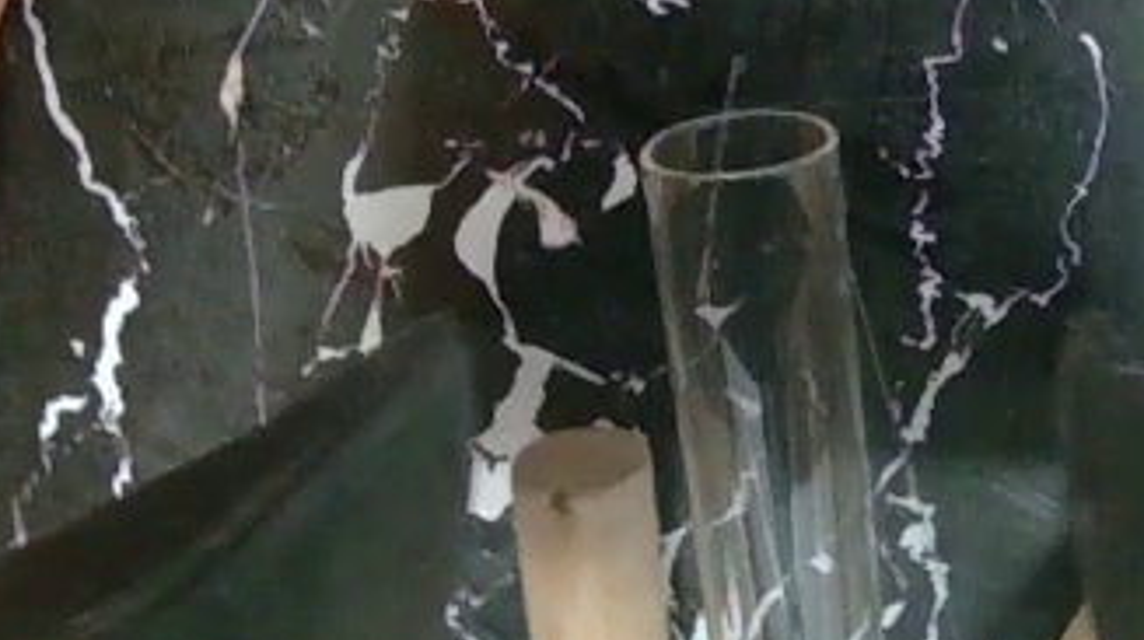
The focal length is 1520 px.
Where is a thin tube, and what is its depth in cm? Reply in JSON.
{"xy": [736, 166], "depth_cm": 14.8}
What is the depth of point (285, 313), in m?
0.16
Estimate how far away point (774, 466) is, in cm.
15.6
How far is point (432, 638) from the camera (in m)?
0.13
